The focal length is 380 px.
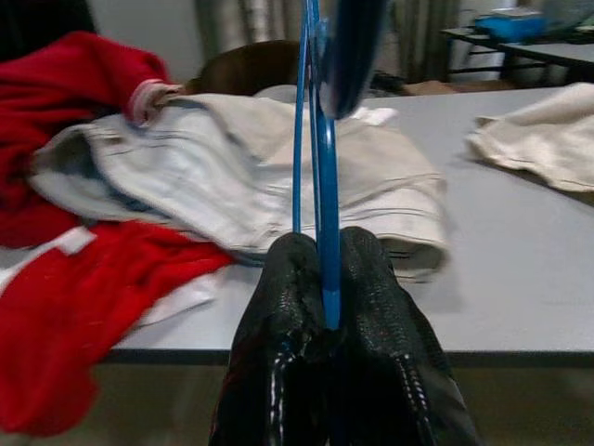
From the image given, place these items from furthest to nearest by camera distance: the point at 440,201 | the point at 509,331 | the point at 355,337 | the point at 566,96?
the point at 566,96 → the point at 440,201 → the point at 509,331 → the point at 355,337

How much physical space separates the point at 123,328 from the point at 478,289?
0.823 feet

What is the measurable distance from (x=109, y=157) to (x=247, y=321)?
0.33m

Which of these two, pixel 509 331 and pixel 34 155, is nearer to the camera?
pixel 509 331

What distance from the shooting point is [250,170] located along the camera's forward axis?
37.6 cm

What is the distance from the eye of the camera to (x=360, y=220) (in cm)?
28.7

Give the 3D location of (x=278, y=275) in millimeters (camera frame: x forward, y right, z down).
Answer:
(71, -3, 11)

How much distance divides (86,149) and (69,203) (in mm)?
69

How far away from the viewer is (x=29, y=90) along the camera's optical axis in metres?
0.34

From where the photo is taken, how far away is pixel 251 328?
0.208 ft

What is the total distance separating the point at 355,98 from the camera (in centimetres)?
5.9

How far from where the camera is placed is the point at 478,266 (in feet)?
0.99

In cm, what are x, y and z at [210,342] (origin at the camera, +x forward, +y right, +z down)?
(24.9, -5.7, 8.3)

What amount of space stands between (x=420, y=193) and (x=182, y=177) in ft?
0.69

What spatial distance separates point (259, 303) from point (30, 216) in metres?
0.37

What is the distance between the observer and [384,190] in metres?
0.35

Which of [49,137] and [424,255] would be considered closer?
[424,255]

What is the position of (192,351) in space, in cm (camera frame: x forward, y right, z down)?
(24.5, -6.8, 8.7)

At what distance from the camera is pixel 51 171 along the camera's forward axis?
0.36 meters

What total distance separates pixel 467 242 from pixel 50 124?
39.9cm

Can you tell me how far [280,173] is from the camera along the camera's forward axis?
377 mm

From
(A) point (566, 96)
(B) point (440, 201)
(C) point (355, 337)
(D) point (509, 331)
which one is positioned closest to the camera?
(C) point (355, 337)
